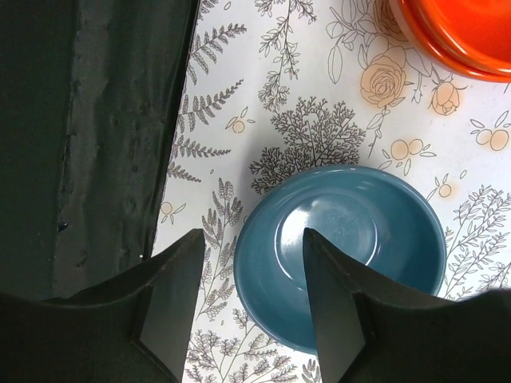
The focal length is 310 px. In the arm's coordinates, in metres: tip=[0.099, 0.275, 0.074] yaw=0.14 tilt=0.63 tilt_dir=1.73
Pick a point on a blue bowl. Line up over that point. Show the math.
Blue bowl: at (364, 209)
Spot straight below the gripper: (253, 222)
Offset right in the image: about 0.070 m
Offset up in the image: about -0.002 m
Image right, in the arm's axes = (cos(yaw), sin(yaw)) = (cos(0.14), sin(0.14)) = (0.990, 0.140)
Image up, in the arm's axes = (-sin(yaw), cos(yaw)) = (-0.140, 0.990)
Move = offset right * image right + offset up * image up = 0.070 * (0.990, 0.140) + (-0.002) * (-0.140, 0.990) = (0.070, 0.008) m
Goal = tip + move = (0.099, 0.275) + (0.070, 0.008) = (0.169, 0.283) m
Length of the move = sqrt(0.070^2 + 0.008^2) = 0.070 m
Already lined up (within 0.02 m)? 0.070 >= 0.02, so no
